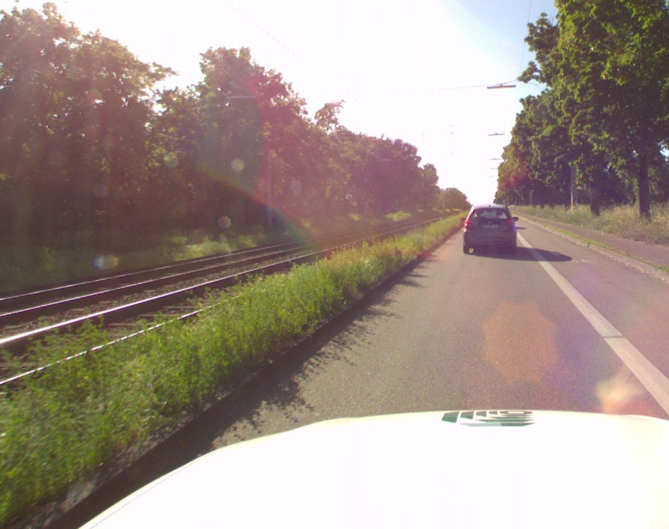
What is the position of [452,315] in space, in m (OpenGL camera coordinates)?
(1.65, -0.71, -7.61)

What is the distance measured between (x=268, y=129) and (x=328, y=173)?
12566mm

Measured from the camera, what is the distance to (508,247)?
51.5 feet

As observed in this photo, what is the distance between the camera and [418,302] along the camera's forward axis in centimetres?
887

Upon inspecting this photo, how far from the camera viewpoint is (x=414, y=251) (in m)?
15.5

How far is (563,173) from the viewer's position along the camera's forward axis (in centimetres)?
4374

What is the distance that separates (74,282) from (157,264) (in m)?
3.45

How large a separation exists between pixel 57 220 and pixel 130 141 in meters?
9.09

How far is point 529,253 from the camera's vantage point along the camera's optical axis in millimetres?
15814

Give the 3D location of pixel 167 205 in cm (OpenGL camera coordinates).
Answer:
(-1296, 505, -5078)

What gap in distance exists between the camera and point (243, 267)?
56.6 ft

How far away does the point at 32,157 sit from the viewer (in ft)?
113

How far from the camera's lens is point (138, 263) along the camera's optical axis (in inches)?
708

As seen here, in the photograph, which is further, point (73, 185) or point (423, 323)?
point (73, 185)

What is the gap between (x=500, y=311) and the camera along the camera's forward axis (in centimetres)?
766

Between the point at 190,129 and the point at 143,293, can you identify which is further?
the point at 190,129

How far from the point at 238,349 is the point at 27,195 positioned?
34040 mm

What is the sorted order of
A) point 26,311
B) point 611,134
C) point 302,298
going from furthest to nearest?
point 611,134, point 26,311, point 302,298

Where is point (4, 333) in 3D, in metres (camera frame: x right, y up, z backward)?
(-4.38, -0.87, -9.39)

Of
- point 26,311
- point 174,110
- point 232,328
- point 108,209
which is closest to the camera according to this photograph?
point 232,328

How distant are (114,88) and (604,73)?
2589 centimetres

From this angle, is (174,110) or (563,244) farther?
(174,110)

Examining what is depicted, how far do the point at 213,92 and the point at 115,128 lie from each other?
1337 centimetres
